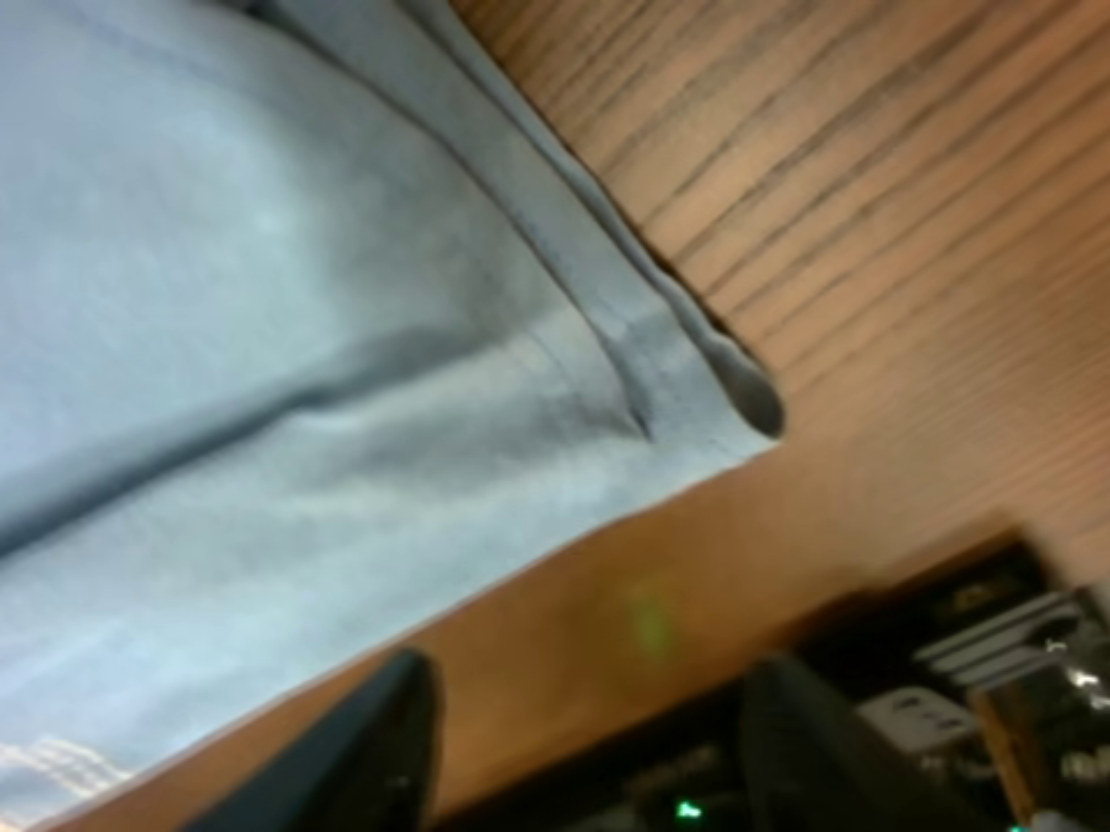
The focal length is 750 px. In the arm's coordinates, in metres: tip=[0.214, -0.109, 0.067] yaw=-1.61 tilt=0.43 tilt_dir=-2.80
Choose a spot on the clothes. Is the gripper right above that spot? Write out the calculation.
Clothes: pixel (160, 347)
Spot straight below the gripper: (526, 308)
Gap right in the image ≈ -0.068 m
Gap up in the image ≈ -0.002 m
Image right, in the arm's axes = (cos(yaw), sin(yaw)) = (cos(-1.61), sin(-1.61)) = (-0.039, -0.999)
Image up, in the arm's axes = (-sin(yaw), cos(yaw)) = (0.999, -0.039)
Move = gap right × image right + gap up × image up = -0.068 × (-0.039, -0.999) + (-0.002) × (0.999, -0.039) = (0.001, 0.068) m
Target = tip + move = (0.214, -0.109) + (0.001, 0.068) = (0.215, -0.041) m
Distance to move = √(0.001² + 0.068²) = 0.068 m
Lined up (within 0.02 m)? 0.068 ≥ 0.02, so no
